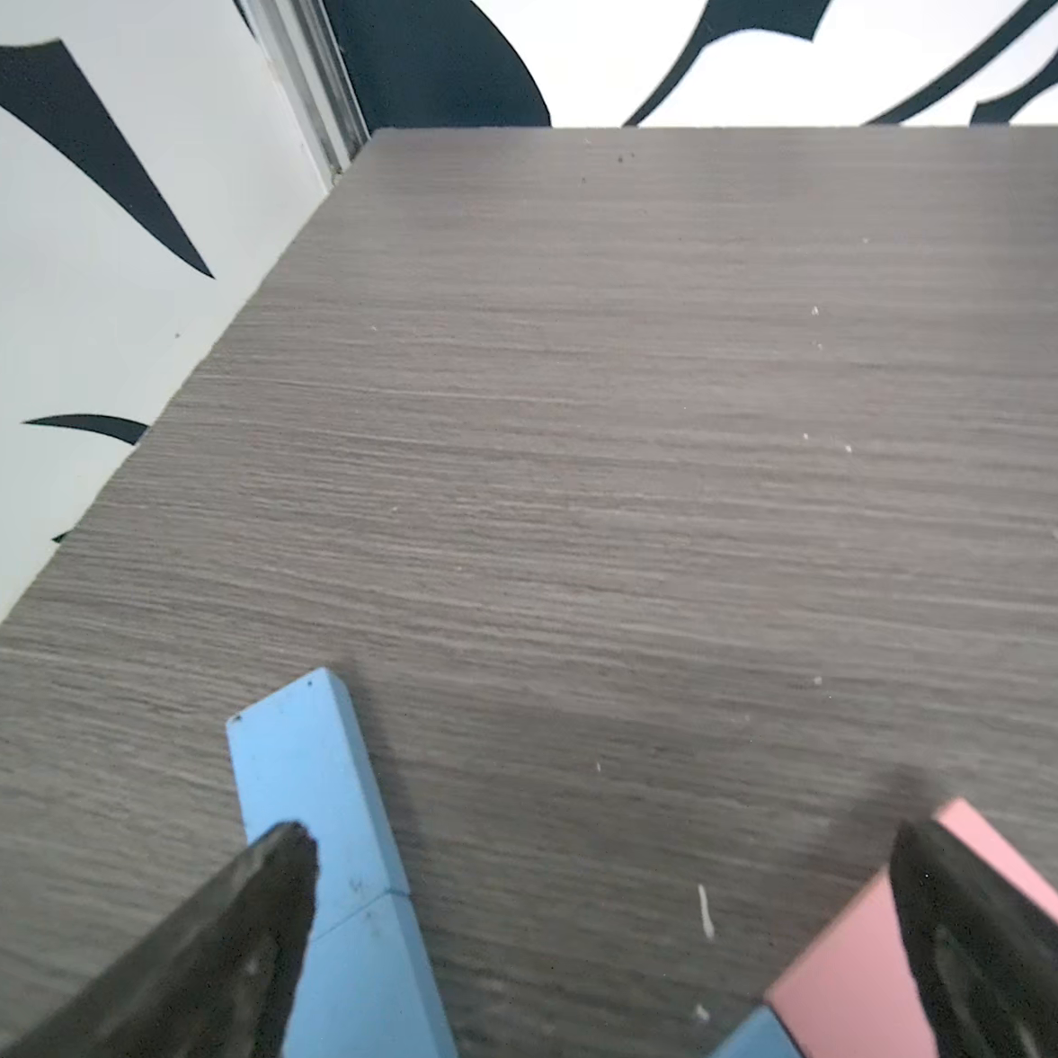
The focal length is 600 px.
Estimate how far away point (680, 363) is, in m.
0.248
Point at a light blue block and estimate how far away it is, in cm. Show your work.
Position in the image: (298, 754)
Edges: (274, 693), (346, 917)
Apparent size = sqrt((346 - 274)^2 + (917 - 693)^2) = 235 px
Physical size: about 5.8 cm
Distance = focal length * physical size / apparent size = 600 * 5.8 / 235 = 14.8 cm
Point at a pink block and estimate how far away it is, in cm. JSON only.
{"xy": [843, 998], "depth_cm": 12.2}
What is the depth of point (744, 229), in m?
0.304
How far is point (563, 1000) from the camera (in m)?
0.133
